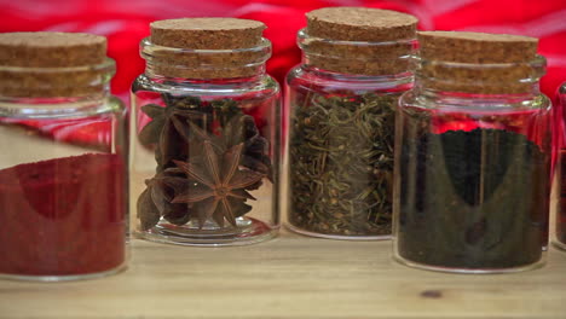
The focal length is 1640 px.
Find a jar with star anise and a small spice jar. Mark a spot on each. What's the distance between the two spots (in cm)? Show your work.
Jar with star anise: pixel (206, 134), depth ≈ 51.4 cm
Small spice jar: pixel (474, 157), depth ≈ 48.7 cm
Offset in the image plane ≈ 8.1 cm
Depth offset = 51.4 - 48.7 = 2.7 cm
Distance = √(offset in the image plane² + depth offset²) = √(8.1² + 2.7²) = 8.5 cm
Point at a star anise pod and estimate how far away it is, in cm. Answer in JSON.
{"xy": [218, 185], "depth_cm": 51.7}
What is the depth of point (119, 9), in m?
0.650
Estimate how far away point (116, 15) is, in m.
0.651
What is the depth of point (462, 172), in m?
0.488
